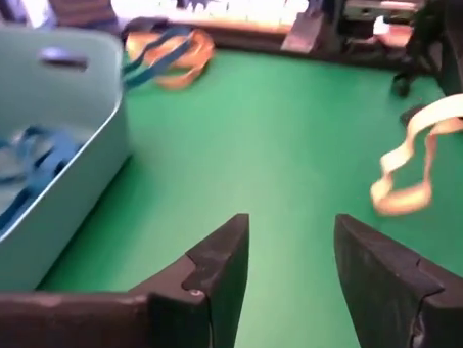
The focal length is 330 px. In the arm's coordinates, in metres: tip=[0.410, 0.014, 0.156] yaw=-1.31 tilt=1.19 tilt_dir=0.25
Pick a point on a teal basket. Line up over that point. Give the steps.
Teal basket: at (24, 161)
Spot straight below the gripper: below the image
Gap right in the image ≈ -0.240 m
Gap up in the image ≈ 0.179 m
Image right, in the arm's axes = (cos(yaw), sin(yaw)) = (cos(-1.31), sin(-1.31)) = (0.258, -0.966)
Image up, in the arm's axes = (-sin(yaw), cos(yaw)) = (0.966, 0.258)
Move = gap right * image right + gap up * image up = -0.240 * (0.258, -0.966) + 0.179 * (0.966, 0.258) = (0.111, 0.278) m
Target = tip + move = (0.410, 0.014) + (0.111, 0.278) = (0.521, 0.292) m
Length of the move = sqrt(0.111^2 + 0.278^2) = 0.299 m
Already lined up (within 0.02 m)? 0.299 >= 0.02, so no
